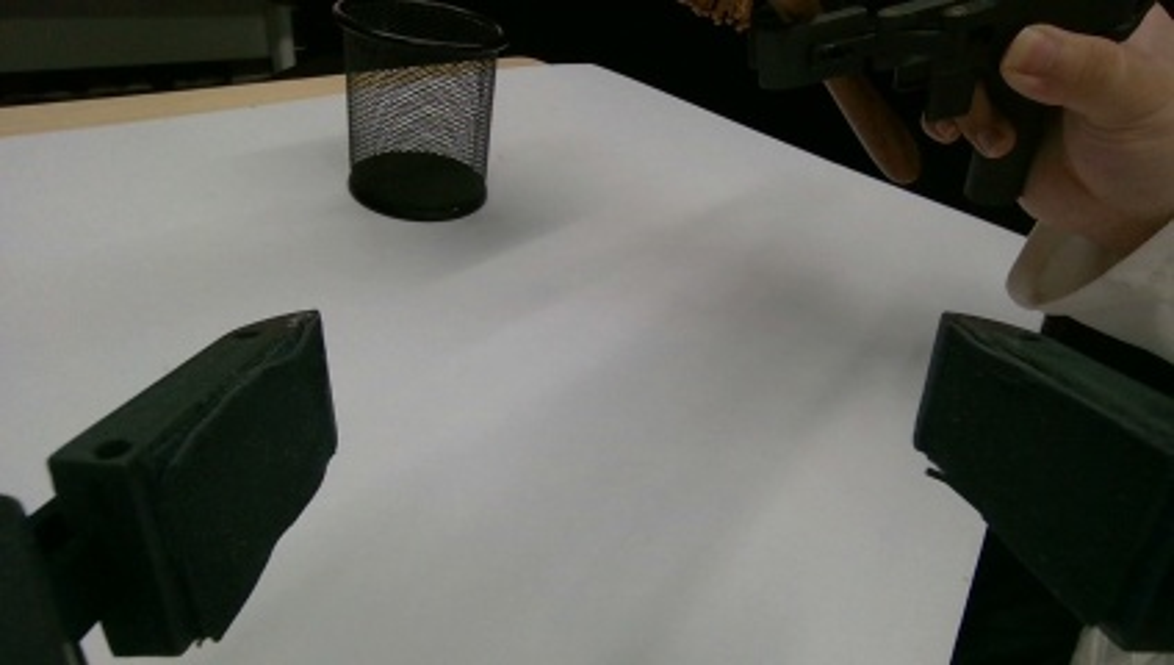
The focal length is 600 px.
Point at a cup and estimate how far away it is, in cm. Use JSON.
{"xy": [422, 45], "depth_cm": 28.3}
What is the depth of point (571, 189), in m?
0.417
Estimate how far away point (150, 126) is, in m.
0.372
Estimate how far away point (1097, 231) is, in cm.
27.1
